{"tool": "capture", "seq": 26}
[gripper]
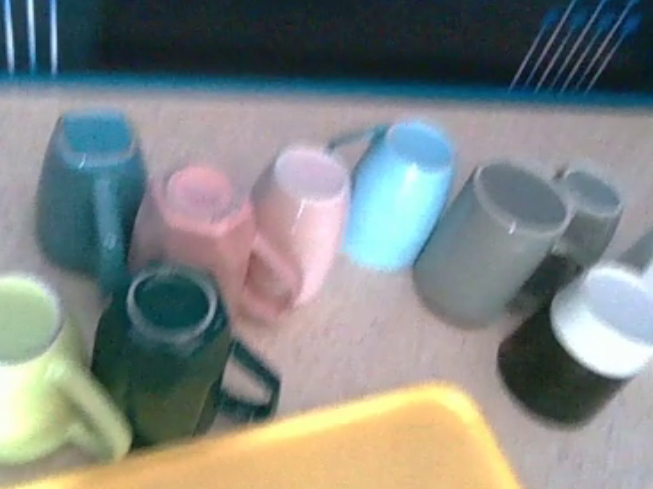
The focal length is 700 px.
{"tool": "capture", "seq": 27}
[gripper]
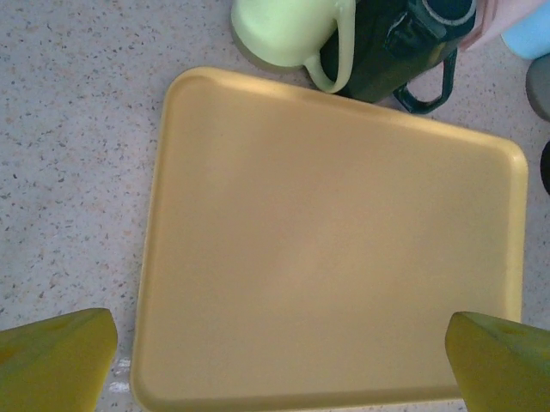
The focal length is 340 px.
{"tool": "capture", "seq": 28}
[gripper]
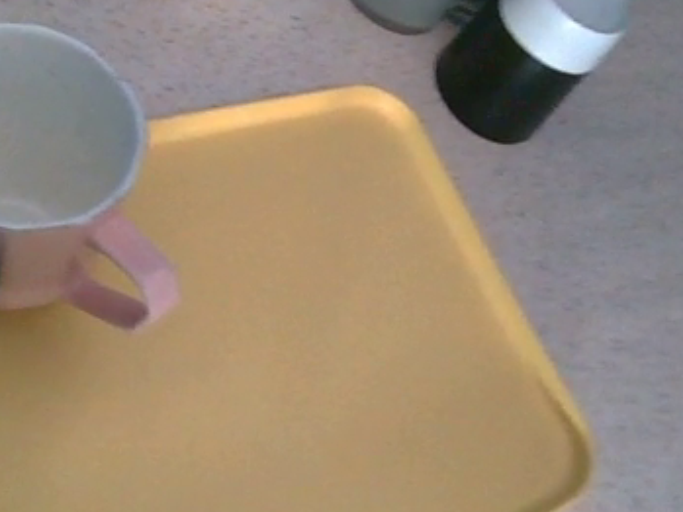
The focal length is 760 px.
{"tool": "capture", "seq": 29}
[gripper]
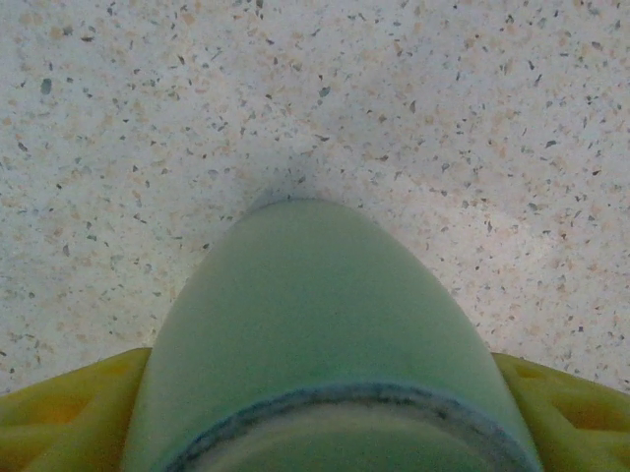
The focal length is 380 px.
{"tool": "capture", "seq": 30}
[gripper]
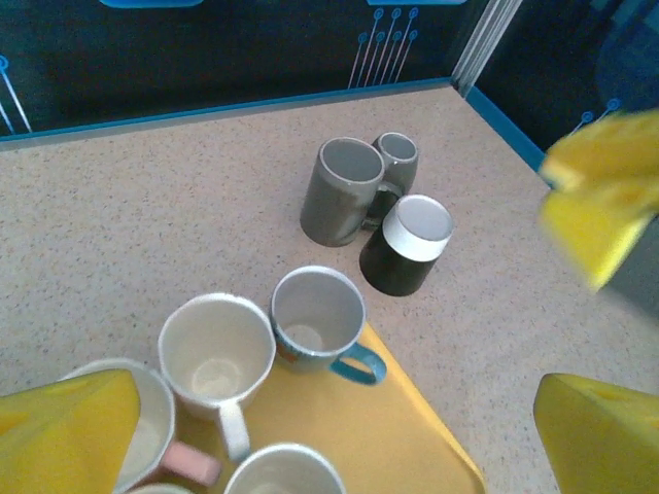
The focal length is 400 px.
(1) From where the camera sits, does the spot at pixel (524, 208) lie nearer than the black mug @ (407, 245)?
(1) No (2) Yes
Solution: (1)
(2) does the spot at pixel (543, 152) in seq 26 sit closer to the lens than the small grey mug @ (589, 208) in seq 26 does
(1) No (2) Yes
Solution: (1)
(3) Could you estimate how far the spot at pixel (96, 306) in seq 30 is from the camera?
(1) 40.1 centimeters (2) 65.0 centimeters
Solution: (1)
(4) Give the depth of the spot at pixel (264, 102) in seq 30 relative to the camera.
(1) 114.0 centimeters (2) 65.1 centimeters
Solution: (2)
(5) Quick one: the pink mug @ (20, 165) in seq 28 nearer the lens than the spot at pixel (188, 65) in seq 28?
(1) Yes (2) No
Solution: (1)
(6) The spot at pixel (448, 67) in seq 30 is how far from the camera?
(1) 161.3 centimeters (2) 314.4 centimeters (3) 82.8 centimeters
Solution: (3)
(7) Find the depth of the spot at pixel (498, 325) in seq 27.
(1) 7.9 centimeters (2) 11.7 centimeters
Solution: (1)
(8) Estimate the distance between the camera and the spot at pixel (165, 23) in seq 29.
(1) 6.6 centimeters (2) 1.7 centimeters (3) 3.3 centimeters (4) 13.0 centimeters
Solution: (4)
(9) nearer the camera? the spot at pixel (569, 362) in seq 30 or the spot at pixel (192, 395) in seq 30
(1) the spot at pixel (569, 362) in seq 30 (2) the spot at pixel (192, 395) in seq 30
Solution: (2)
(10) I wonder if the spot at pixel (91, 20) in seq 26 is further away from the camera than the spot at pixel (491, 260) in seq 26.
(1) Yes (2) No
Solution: (1)
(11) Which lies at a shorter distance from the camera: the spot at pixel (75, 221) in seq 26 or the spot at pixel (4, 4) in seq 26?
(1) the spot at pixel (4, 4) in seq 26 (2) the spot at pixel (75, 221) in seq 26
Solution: (2)
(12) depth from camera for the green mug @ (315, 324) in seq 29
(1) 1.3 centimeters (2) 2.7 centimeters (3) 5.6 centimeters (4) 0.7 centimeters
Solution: (3)
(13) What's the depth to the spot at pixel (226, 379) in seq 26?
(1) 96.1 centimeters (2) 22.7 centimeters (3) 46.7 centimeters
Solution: (3)
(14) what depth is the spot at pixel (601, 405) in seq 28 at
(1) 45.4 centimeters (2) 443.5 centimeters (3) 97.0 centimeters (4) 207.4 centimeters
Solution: (1)
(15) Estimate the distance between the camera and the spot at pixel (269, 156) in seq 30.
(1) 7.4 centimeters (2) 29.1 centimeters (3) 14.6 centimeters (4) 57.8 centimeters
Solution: (4)
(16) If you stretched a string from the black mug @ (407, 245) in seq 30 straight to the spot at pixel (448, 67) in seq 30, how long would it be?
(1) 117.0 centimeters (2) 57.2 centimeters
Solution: (2)
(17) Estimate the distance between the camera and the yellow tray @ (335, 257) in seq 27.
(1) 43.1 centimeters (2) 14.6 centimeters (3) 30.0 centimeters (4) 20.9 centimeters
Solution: (3)
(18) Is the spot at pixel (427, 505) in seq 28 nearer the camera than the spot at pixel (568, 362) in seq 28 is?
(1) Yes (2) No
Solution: (1)
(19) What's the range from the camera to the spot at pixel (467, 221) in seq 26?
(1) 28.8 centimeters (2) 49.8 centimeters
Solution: (2)
